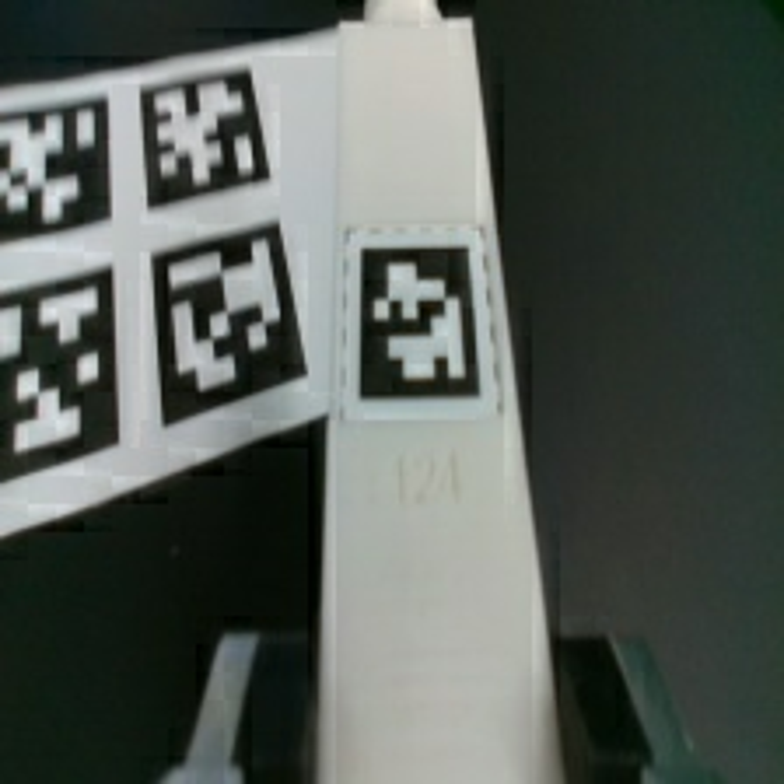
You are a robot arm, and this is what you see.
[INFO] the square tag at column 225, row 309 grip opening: 0.047 meters
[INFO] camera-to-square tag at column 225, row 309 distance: 0.203 meters
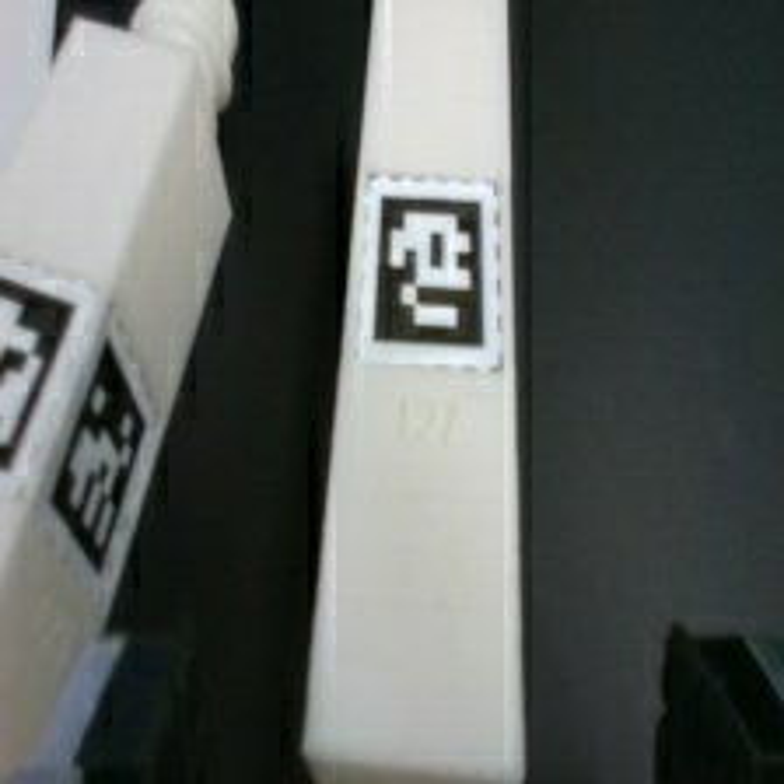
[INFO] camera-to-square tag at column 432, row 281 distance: 0.104 meters
